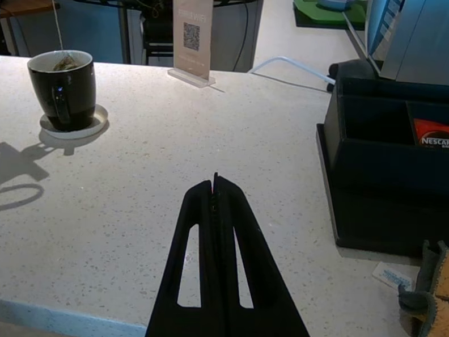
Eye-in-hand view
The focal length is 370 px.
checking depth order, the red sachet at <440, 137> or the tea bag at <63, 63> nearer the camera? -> the red sachet
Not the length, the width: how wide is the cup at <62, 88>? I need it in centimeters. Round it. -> about 8 cm
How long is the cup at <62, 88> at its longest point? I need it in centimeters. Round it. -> about 12 cm
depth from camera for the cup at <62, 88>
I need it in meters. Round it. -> about 0.49 m
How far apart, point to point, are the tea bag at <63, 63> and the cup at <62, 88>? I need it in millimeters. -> about 57 mm
